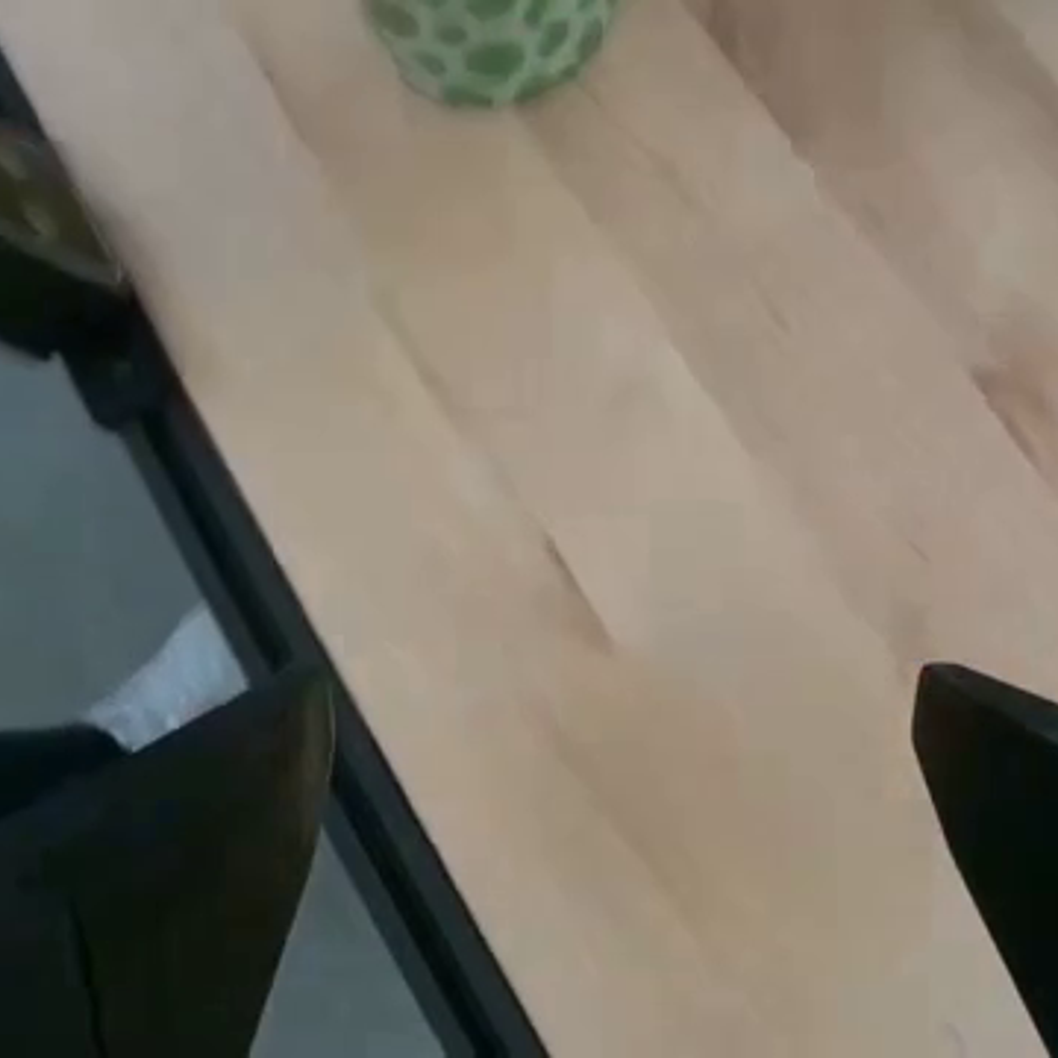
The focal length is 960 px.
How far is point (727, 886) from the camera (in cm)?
19.3
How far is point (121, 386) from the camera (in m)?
0.232
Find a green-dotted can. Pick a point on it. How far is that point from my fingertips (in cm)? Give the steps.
Where the fingertips would meet: pixel (642, 699), depth ≈ 10.9 cm
Green-dotted can: pixel (486, 54), depth ≈ 21.1 cm
Forward = object depth - fingertip depth = 21.1 - 10.9 = 10.2 cm
Right of the fingertips ≈ -2.5 cm
Down from the fingertips ≈ -12.6 cm
Total distance = √(forward² + right² + down²) = √(10.2² + (-2.5)² + (-12.6)²) = 16.4 cm
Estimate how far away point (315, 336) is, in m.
0.227
